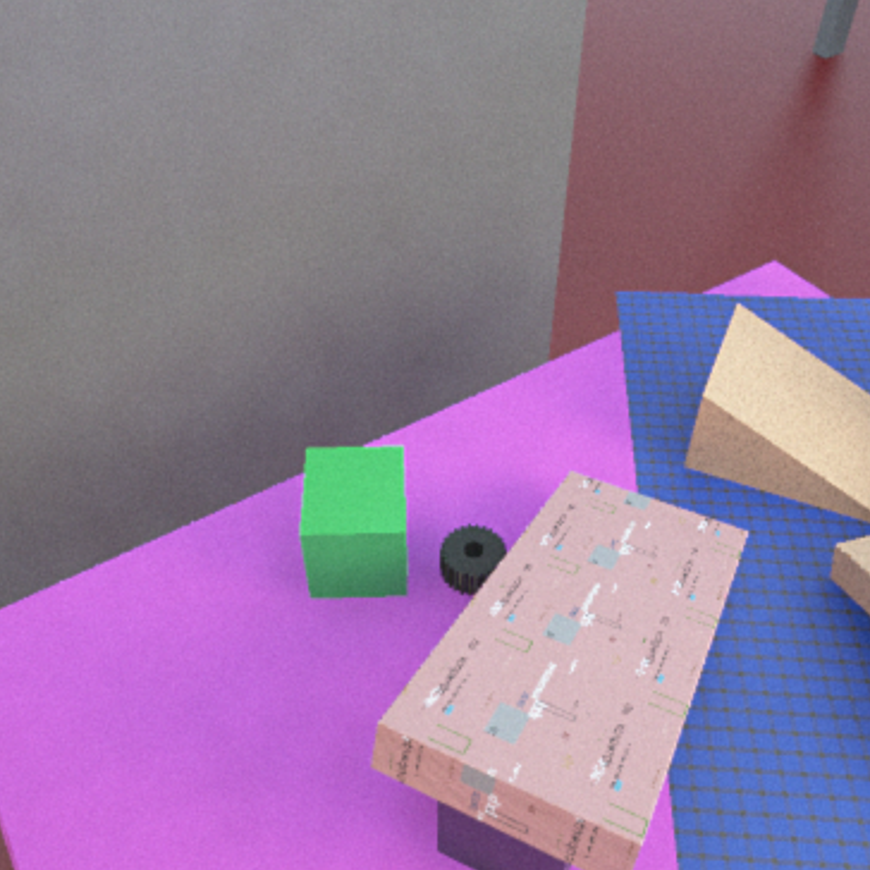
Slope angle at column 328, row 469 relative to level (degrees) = 0
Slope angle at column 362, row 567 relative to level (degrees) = 90
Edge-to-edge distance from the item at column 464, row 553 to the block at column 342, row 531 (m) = 0.016
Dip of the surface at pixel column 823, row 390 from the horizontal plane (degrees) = 25
